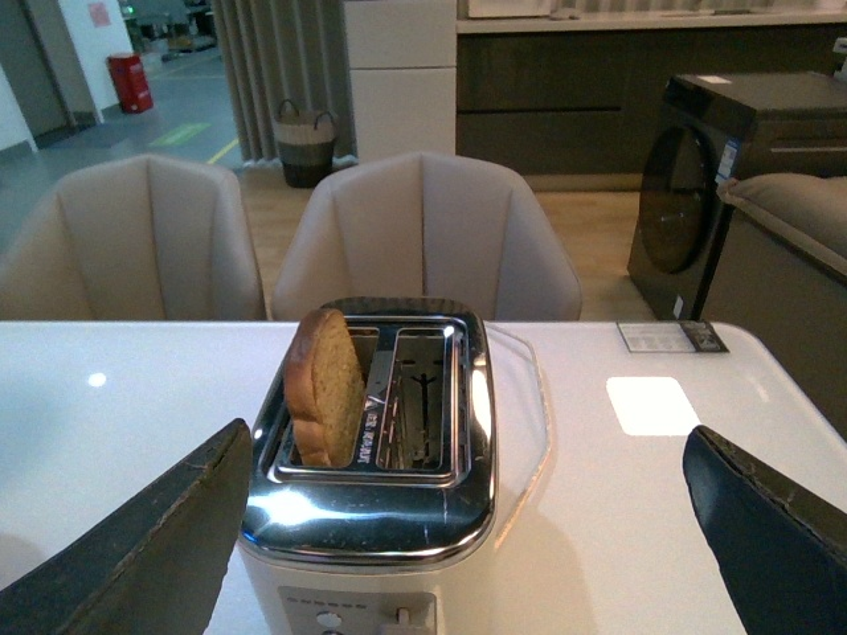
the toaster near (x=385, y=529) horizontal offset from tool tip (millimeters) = left 27
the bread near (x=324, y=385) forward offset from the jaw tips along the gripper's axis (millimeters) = 185
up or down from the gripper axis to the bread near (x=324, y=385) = down
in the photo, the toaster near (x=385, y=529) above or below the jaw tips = below
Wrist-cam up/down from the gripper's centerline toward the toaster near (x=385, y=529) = down
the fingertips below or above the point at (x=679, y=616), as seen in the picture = above
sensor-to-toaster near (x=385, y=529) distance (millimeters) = 262
